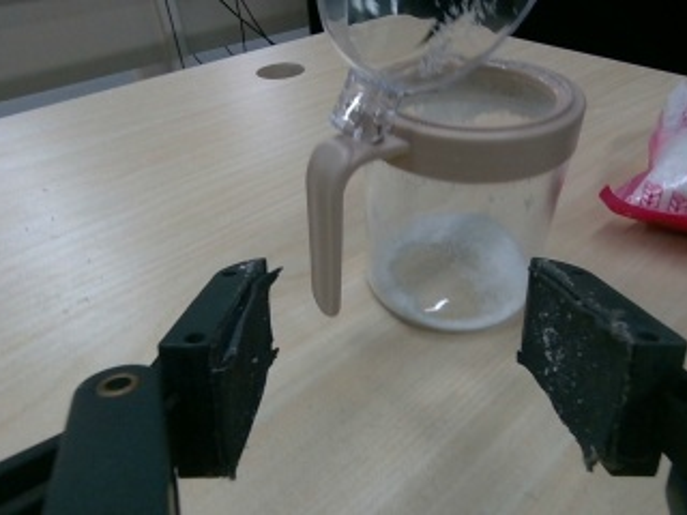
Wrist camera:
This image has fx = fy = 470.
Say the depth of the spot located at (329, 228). 0.152 meters.
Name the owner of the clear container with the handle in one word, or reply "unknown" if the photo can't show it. Unknown
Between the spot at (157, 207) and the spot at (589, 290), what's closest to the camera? The spot at (589, 290), by the look of it.
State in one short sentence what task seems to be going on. The gripper seems to be positioned to grasp or handle the open clear jar on the table.
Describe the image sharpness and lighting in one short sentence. The image is slightly soft and grainy, with fairly dim indoor lighting.
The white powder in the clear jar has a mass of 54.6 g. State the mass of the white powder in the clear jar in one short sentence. The white powder in the clear jar has a mass of 54.6 g.
